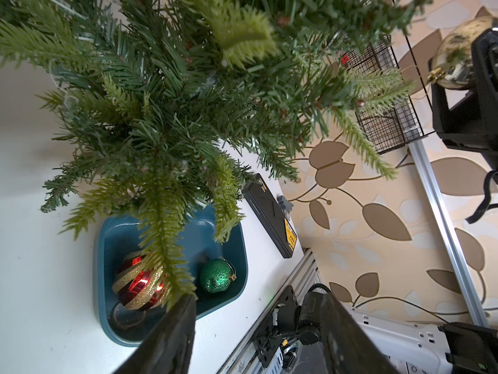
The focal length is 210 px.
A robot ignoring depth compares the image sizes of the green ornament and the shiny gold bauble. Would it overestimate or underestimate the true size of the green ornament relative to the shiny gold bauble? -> Underestimate
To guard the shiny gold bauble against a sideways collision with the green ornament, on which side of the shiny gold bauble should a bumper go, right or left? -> Left
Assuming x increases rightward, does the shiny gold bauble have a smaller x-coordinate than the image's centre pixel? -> No
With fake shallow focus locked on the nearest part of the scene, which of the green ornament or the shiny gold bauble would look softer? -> The green ornament
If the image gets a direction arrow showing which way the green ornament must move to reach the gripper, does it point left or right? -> Right
